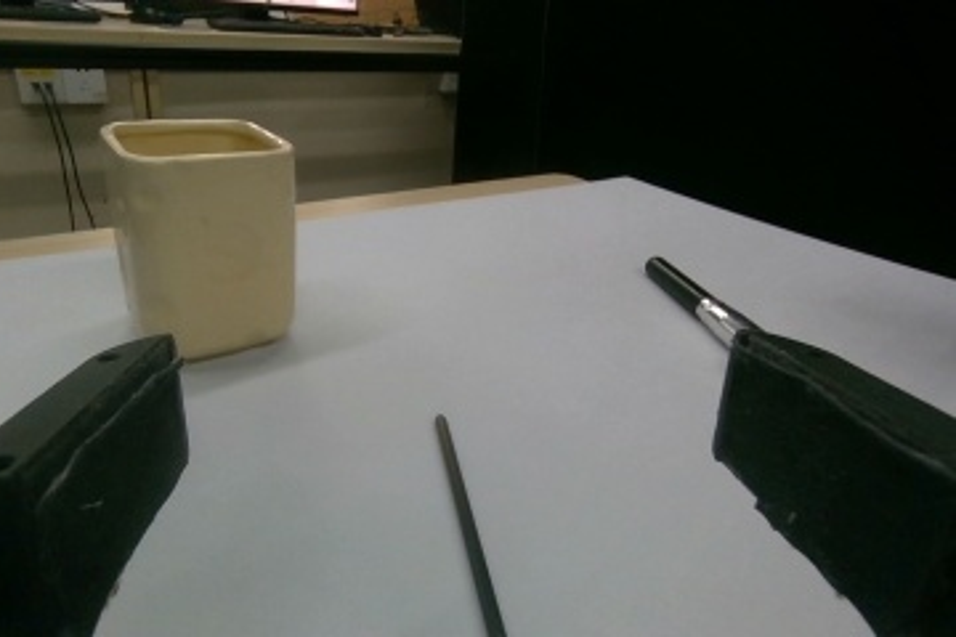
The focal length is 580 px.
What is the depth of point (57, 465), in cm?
6.2
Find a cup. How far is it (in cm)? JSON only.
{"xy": [208, 240], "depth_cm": 27.0}
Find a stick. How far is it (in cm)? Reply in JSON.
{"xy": [468, 524], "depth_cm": 22.3}
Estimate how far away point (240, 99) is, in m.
1.499
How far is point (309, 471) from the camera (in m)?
0.242
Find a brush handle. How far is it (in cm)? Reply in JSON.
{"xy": [694, 298], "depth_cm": 39.4}
